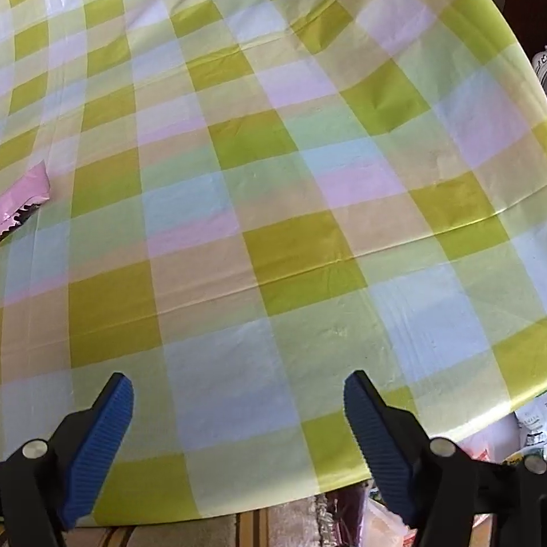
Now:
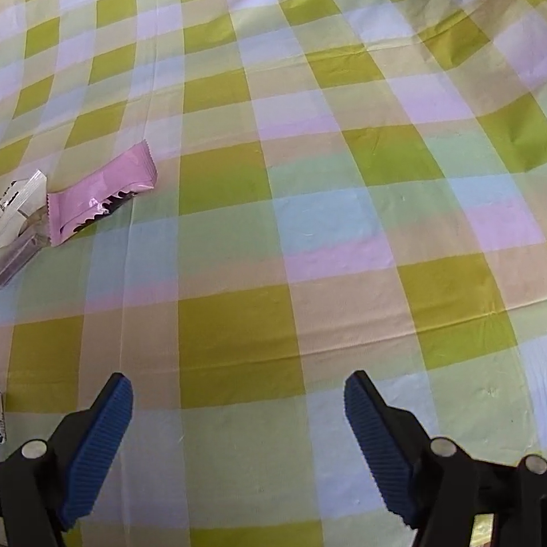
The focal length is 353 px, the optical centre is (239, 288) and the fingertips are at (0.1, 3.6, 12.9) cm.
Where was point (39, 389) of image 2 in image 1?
out of view
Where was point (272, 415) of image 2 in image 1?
[138, 365]
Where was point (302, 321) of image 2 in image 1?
[159, 287]
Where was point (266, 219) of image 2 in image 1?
[136, 211]
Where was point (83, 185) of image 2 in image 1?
out of view
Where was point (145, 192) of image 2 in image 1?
[45, 203]
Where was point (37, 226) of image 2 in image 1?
out of view
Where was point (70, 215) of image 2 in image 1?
out of view
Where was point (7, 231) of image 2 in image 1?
out of view
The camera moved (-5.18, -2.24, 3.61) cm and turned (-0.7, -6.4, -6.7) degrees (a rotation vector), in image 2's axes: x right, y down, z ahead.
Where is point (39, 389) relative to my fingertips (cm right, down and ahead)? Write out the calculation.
Same point in image 1: out of view, so can't triangulate
Depth by eye ≈ 16.8 cm
Right of the camera ≈ -11.2 cm
Down from the camera ≈ 5.6 cm
Offset = (right, down, depth) - fingertips = (-11.2, 5.6, 16.8) - (0.1, 3.6, 12.9) = (-11.3, 2.0, 3.9) cm
Between the fingers? no
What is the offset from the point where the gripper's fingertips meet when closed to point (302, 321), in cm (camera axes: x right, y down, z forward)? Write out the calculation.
Same point in image 1: (159, 287)
Lens distortion: small
Corrected for the turn = (159, 287) rotated by (0.7, 6.4, 6.7) degrees = (200, 276)
Parallax in x = 200 - 302 = -102 px
Pixels from centre = 200 - 239 = -39 px
Depth = (focal length * move right - pixels from centre * move ahead) / parallax = (353 * (-5.18) - (-39) * 3.61) / (-102) = (-1828.54 - (-140.79)) / (-102) = -1687.75 / (-102) = 16.5 cm
Right of the camera = (x - centre x) * depth / focal length = (302 - 239) * 16.5 / 353 = 2.9 cm
Down from the camera = (y - centre y) * depth / focal length = (321 - 288) * 16.5 / 353 = 1.5 cm
Offset = (right, down, depth) - fingertips = (2.9, 1.5, 16.5) - (0.1, 3.6, 12.9) = (2.8, -2.1, 3.6) cm
Between the fingers? no
